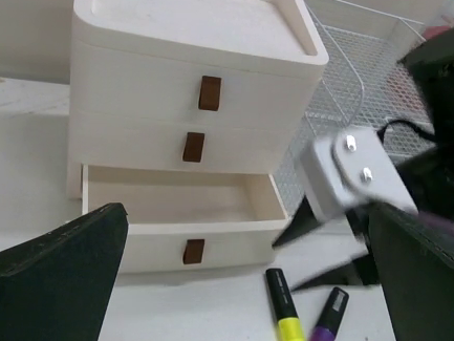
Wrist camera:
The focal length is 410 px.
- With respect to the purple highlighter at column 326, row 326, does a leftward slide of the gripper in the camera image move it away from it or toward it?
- away from it
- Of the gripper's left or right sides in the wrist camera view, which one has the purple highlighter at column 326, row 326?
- right
